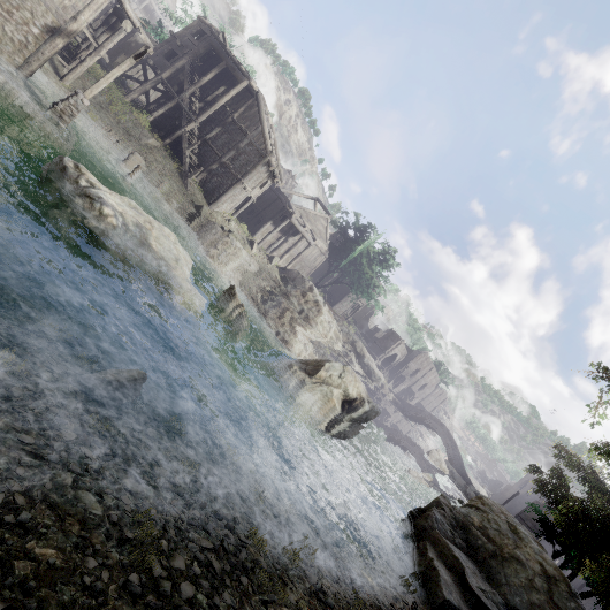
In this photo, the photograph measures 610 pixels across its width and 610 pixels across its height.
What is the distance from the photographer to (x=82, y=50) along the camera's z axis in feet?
74.1

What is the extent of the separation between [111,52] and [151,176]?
2587 centimetres

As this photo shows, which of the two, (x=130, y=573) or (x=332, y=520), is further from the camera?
(x=332, y=520)

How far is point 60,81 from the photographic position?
69.5 feet

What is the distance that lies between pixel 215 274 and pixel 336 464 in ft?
44.1

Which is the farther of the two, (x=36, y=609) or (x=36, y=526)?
(x=36, y=526)

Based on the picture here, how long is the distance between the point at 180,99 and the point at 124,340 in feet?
87.1

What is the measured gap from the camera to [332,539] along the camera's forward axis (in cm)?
945

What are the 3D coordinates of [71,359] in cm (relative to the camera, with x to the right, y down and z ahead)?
(-431, 100, 706)

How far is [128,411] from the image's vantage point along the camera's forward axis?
7.09 metres

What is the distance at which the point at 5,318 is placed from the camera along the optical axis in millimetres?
6579

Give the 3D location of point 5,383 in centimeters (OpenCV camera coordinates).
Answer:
(-401, 105, 515)

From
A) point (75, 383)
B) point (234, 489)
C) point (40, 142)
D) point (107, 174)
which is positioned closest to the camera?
point (75, 383)

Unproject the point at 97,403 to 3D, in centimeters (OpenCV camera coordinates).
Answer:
(-356, 168, 653)

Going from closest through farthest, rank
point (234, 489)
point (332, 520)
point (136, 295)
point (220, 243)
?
point (234, 489), point (332, 520), point (136, 295), point (220, 243)

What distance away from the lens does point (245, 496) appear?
773cm

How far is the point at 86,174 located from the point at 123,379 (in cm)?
854

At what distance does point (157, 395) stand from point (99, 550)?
187 inches

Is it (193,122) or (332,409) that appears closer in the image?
(332,409)

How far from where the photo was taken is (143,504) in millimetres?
5157

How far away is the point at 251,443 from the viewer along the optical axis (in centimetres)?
1095

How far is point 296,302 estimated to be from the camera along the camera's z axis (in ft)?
121

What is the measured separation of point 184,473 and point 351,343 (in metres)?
41.6
